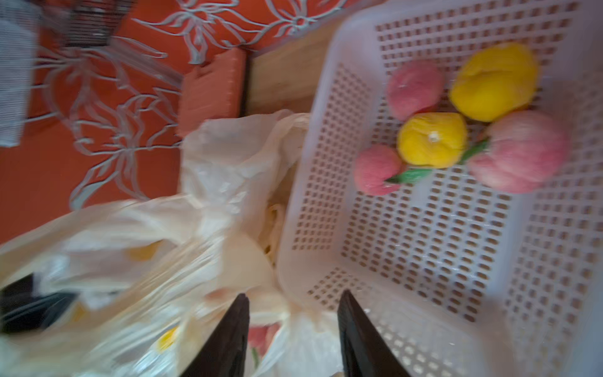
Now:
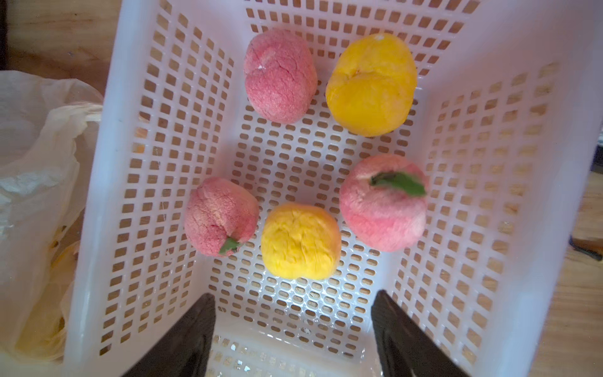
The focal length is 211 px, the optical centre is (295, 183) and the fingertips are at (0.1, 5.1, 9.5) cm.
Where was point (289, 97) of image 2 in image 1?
[424, 99]
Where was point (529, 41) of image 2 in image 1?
out of view
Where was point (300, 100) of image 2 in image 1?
[432, 99]
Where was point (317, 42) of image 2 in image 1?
[445, 62]
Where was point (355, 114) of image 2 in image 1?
[480, 101]
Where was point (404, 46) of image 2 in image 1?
[526, 47]
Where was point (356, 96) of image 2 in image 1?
[480, 88]
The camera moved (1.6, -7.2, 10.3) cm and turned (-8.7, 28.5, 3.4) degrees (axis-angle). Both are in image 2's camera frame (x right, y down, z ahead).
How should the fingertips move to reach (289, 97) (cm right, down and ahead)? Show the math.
Match in image 1: (424, 99)
Lens distortion: small, but non-square pixels can throw off triangulation
Depth ≈ 17.1 cm
Right of the camera ≈ -0.5 cm
Down from the camera ≈ -6.5 cm
Offset = (right, down, depth) - fingertips = (-0.5, -6.5, 17.1) - (0.1, 5.1, 9.5) = (-0.6, -11.6, 7.6) cm
Between the fingers? no
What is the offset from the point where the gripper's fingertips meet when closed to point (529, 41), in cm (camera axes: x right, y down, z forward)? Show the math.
Match in image 1: out of view, so can't triangulate
Depth ≈ 11.7 cm
Right of the camera ≈ 13.1 cm
Down from the camera ≈ -7.4 cm
Offset = (right, down, depth) - fingertips = (13.1, -7.4, 11.7) - (0.1, 5.1, 9.5) = (13.0, -12.5, 2.2) cm
Between the fingers? no
